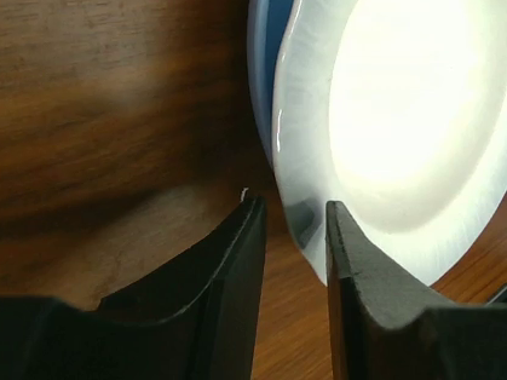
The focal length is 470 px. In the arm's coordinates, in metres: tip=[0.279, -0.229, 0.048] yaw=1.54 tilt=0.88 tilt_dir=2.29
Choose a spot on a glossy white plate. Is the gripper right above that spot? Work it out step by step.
Glossy white plate: at (414, 62)
Going straight down, the gripper lands at: (295, 210)
Offset right in the image ≈ 0.085 m
Offset up in the image ≈ 0.037 m
Image right, in the arm's axes = (cos(yaw), sin(yaw)) = (cos(1.54), sin(1.54)) = (0.031, 1.000)
Image up, in the arm's axes = (-sin(yaw), cos(yaw)) = (-1.000, 0.031)
Move = offset right × image right + offset up × image up = 0.085 × (0.031, 1.000) + 0.037 × (-1.000, 0.031) = (-0.034, 0.086) m
Goal = tip + move = (0.279, -0.229) + (-0.034, 0.086) = (0.245, -0.143) m
Distance to move = √((-0.034)² + 0.086²) = 0.092 m
Lined up (within 0.02 m)? 0.092 ≥ 0.02, so no
